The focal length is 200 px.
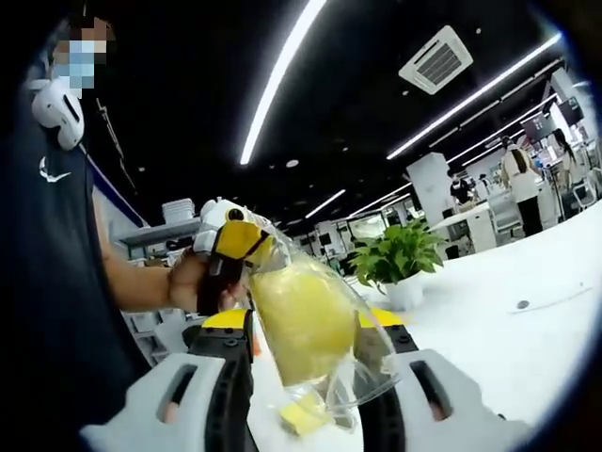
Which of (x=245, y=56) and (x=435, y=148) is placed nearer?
(x=245, y=56)

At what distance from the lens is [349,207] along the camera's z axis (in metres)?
6.079

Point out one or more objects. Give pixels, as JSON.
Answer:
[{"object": "white counter", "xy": [527, 339]}, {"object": "large yellow silicone block", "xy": [301, 320]}]

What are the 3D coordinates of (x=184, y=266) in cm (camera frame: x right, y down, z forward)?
(-15.7, 5.9, 22.8)

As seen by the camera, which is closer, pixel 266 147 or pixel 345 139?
pixel 266 147

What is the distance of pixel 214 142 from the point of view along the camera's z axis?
2.346 metres

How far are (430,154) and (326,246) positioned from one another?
4242 mm

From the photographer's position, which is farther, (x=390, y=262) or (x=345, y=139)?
(x=345, y=139)

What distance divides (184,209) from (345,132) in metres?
2.642

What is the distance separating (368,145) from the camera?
11.605ft

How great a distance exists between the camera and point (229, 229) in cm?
14.8

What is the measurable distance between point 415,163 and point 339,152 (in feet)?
10.108

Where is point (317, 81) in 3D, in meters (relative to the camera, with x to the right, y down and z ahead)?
(0.168, -1.556, 1.789)

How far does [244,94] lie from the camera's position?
5.716 feet

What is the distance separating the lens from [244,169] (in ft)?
10.610

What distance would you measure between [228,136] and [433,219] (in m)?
5.460

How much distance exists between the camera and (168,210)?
1.966m

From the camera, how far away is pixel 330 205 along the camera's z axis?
19.752 ft
